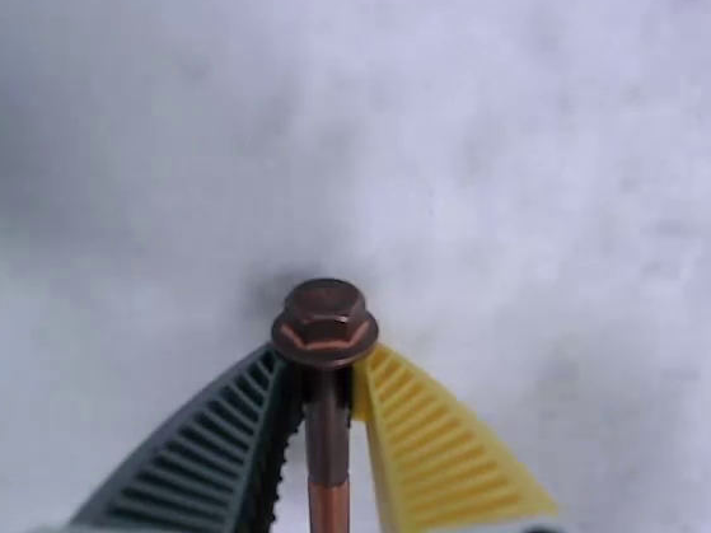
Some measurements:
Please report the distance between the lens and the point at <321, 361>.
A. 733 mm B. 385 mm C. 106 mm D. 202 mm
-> C
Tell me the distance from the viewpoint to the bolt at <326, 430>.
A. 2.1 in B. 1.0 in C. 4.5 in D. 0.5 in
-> C
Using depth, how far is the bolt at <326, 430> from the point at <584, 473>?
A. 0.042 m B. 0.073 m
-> B
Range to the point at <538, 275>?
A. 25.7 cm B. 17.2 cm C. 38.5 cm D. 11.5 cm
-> D
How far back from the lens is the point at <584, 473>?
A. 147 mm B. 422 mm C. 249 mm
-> A
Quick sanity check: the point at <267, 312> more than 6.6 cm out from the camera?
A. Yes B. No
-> A
